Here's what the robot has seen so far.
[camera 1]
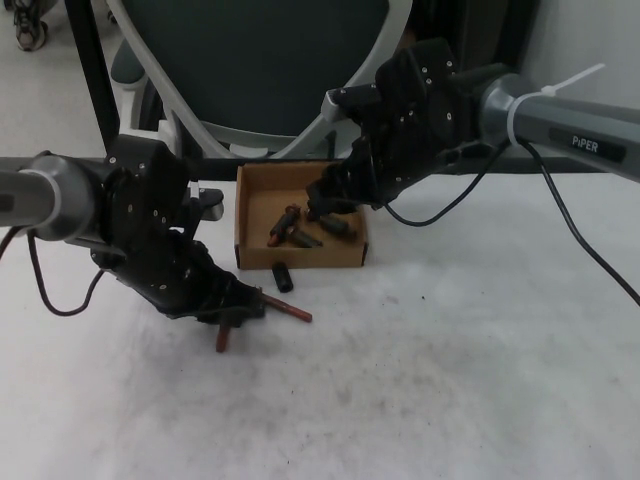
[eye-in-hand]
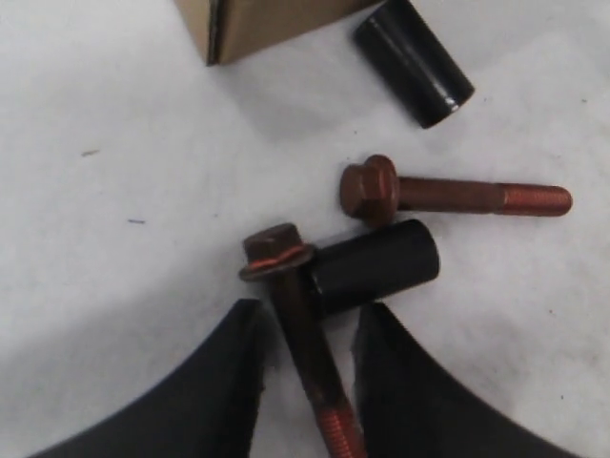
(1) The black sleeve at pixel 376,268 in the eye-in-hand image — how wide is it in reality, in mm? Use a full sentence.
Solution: From the image, the width of the black sleeve at pixel 376,268 in the eye-in-hand image is estimated at 17 mm.
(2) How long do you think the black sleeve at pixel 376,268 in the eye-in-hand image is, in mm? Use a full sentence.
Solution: In the real world, the longest dimension of the black sleeve at pixel 376,268 in the eye-in-hand image is about 35 mm.
